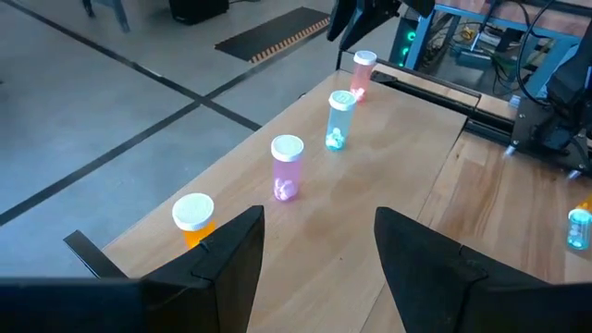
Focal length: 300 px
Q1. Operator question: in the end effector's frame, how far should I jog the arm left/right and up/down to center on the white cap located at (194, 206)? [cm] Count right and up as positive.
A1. [-7.8, -3.5]

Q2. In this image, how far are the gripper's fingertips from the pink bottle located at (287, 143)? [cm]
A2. 14.3

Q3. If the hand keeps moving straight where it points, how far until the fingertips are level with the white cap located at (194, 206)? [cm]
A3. 7.9

